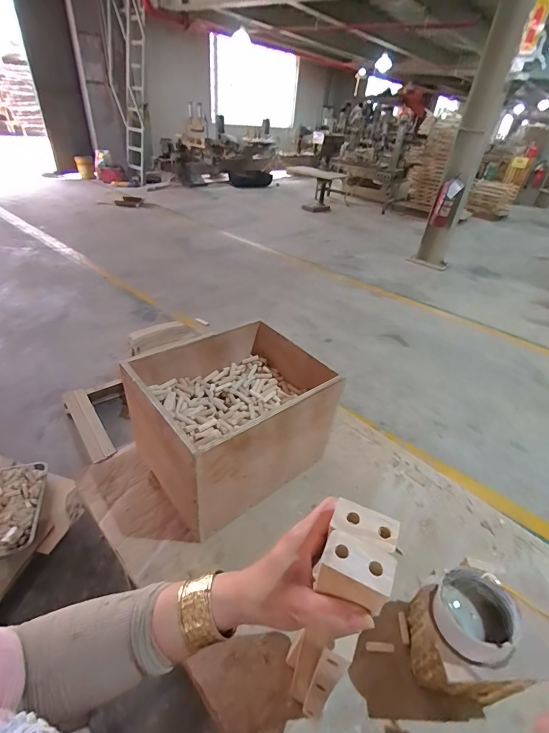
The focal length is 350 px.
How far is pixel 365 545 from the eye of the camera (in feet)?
0.798

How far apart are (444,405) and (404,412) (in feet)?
0.932

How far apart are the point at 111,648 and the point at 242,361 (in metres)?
0.586

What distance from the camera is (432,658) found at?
43.7 centimetres

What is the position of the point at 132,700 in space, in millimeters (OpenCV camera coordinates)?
(-451, 1065, 1075)

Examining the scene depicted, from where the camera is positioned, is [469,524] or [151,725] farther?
[151,725]

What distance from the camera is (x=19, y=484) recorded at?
55.87 inches

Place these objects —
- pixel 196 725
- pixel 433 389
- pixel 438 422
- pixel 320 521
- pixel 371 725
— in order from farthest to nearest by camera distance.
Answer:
pixel 433 389 → pixel 438 422 → pixel 196 725 → pixel 371 725 → pixel 320 521

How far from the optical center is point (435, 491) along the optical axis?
739 millimetres

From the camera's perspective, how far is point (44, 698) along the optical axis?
0.898 feet

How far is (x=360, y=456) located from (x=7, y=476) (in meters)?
1.515

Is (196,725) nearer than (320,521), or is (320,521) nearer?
(320,521)

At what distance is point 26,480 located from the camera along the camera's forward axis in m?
1.438

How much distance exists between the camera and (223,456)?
1.656 ft

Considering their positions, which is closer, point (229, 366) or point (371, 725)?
point (371, 725)

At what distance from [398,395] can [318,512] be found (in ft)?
7.488

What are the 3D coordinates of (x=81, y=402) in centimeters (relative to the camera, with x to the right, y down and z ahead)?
(-113.9, 21.6, 203.9)

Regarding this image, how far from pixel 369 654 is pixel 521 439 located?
2098 mm

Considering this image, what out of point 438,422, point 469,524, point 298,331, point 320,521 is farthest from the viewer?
point 298,331

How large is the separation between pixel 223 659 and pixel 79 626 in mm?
284

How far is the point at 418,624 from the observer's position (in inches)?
19.13

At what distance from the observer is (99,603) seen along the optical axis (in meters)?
0.319

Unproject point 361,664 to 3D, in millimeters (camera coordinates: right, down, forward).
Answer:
(125, 428, 484)
